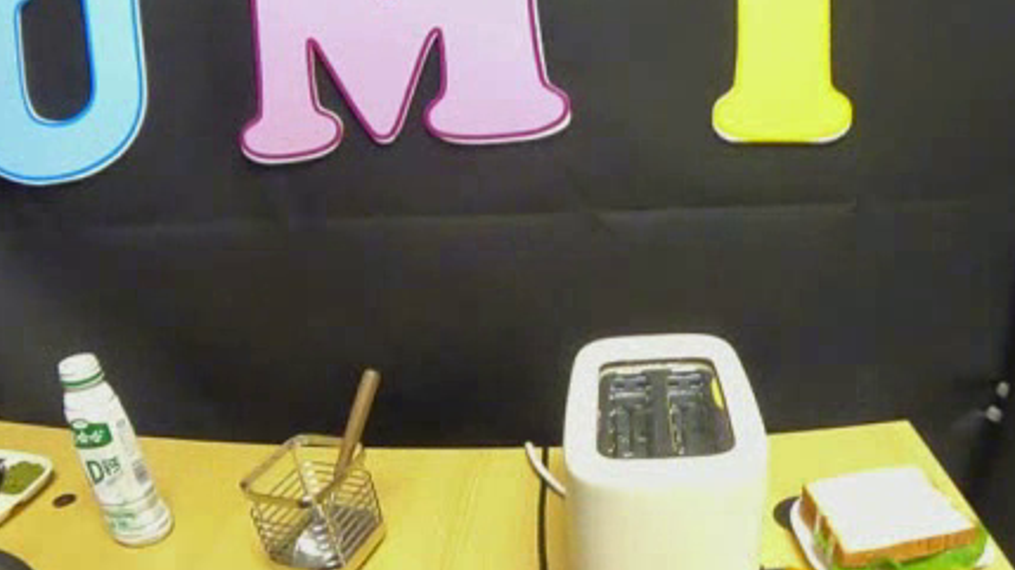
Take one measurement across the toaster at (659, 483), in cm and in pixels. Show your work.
Physical span ≈ 11.6 cm
Opposite edges: (569, 487), (766, 480)
Apparent span = √((766 - 569)² + (487 - 480)²) = 197 px
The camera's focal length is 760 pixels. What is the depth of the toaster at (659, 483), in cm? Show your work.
Depth = focal length × physical span / apparent span = 760 × 11.6 / 197 = 44.8 cm
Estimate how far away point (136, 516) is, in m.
0.576
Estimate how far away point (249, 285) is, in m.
0.836
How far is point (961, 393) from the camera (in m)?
0.919
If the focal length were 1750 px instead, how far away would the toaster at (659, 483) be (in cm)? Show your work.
Depth = focal length × physical span / apparent span = 1750 × 11.6 / 197 = 103.0 cm
